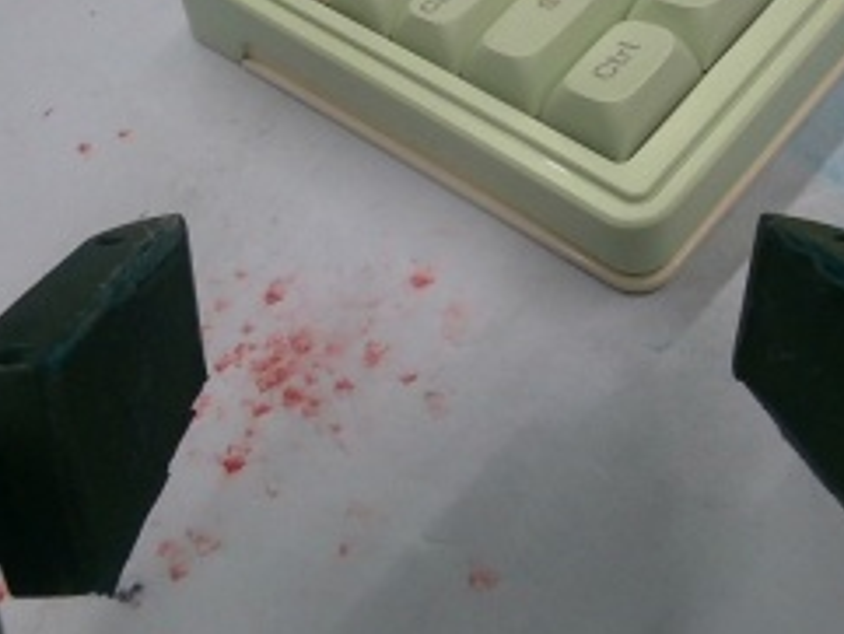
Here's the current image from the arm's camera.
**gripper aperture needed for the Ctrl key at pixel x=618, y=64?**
About 1.6 centimeters

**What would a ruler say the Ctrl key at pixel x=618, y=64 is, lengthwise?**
About 2.3 centimeters

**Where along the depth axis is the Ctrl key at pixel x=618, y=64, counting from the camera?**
About 12.5 centimeters

